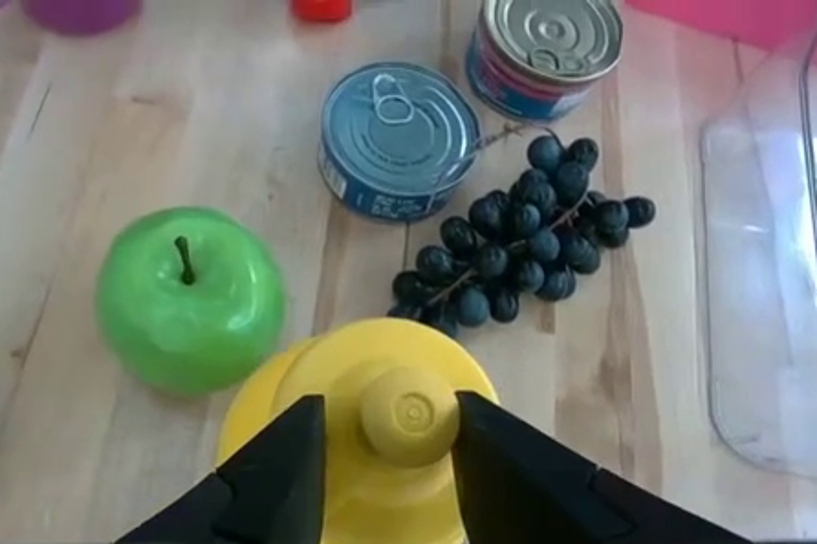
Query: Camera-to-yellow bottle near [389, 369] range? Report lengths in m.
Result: The yellow bottle near [389, 369] has a depth from the camera of 0.114 meters.
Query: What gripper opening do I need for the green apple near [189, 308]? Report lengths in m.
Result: The width of the green apple near [189, 308] is 0.076 meters.
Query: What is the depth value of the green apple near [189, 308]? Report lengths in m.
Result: As far as I can tell, the green apple near [189, 308] is 0.234 meters from the camera.
